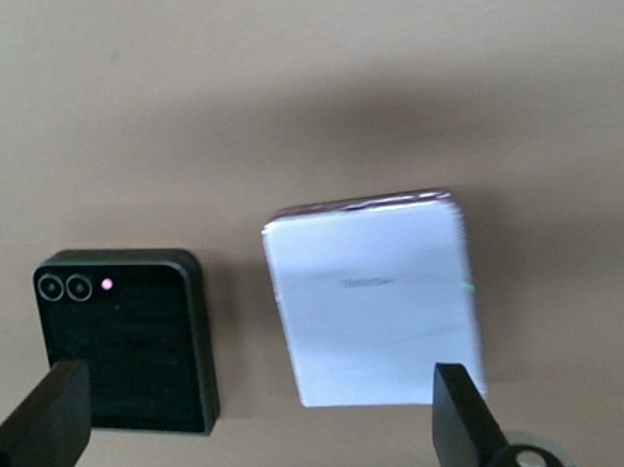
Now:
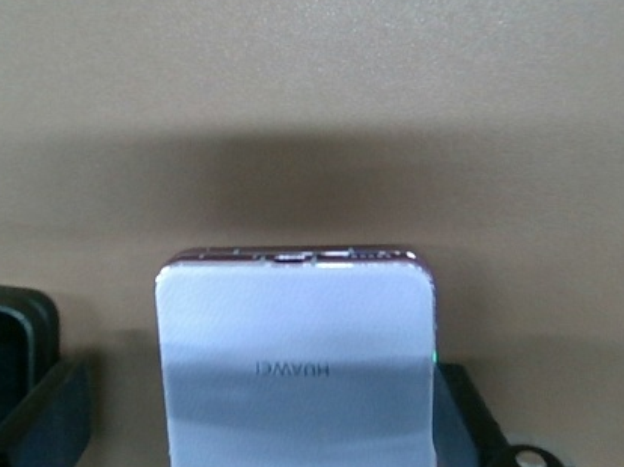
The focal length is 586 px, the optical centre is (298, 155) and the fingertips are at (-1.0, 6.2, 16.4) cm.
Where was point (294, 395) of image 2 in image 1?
[368, 300]
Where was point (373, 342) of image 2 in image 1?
[420, 258]
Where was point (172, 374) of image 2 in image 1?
[283, 294]
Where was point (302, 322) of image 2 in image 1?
[368, 250]
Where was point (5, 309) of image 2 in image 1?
[166, 263]
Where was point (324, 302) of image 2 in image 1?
[383, 234]
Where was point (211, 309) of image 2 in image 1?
[304, 248]
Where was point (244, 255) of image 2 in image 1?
[324, 208]
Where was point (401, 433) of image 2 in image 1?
[447, 319]
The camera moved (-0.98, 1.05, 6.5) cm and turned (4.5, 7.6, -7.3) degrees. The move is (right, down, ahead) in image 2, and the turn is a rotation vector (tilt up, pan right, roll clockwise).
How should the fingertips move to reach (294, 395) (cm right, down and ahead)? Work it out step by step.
In image 1: (368, 300)
Lens distortion: small
Corrected for the turn = (368, 300) rotated by (-4.5, -7.6, 7.3) degrees = (269, 352)
Disparity in y = 352 - 395 = -43 px
Pixels from centre = 352 - 155 = 197 px
Depth = (focal length * move down - pixels from centre * move ahead) / disparity = (586 * 1.05 - 197 * 6.5) / (-43) = (615.3 - 1280.5) / (-43) = -665.2 / (-43) = 15.5 cm
Right of the camera = (x - centre x) * depth / focal length = (294 - 298) * 15.5 / 586 = -0.1 cm
Down from the camera = (y - centre y) * depth / focal length = (395 - 155) * 15.5 / 586 = 6.3 cm
From the fingertips = (right, down, depth) - fingertips = (-0.1, 6.3, 15.5) - (-1.0, 6.2, 16.4) = (0.9, 0.1, -0.9) cm
Between the fingers? yes
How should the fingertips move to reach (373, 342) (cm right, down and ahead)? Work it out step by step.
In image 1: (420, 258)
Lens distortion: small
Corrected for the turn = (420, 258) rotated by (-4.5, -7.6, 7.3) degrees = (325, 314)
Disparity in x = 325 - 373 = -48 px
Pixels from centre = 325 - 298 = 27 px
Depth = (focal length * move right - pixels from centre * move ahead) / disparity = (586 * (-0.98) - 27 * 6.5) / (-48) = (-574.28 - 175.5) / (-48) = -749.78 / (-48) = 15.6 cm
Right of the camera = (x - centre x) * depth / focal length = (373 - 298) * 15.6 / 586 = 2.0 cm
Down from the camera = (y - centre y) * depth / focal length = (342 - 155) * 15.6 / 586 = 5.0 cm
From the fingertips = (right, down, depth) - fingertips = (2.0, 5.0, 15.6) - (-1.0, 6.2, 16.4) = (3.0, -1.2, -0.8) cm
Between the fingers? maybe
